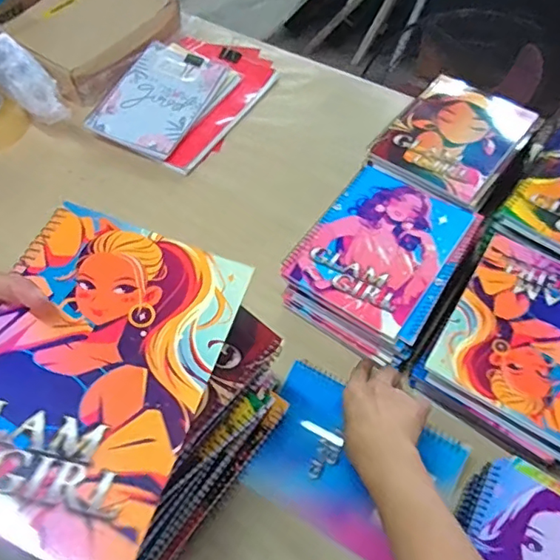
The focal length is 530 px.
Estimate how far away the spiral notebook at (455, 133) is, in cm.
71.1
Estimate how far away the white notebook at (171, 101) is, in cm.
89.2
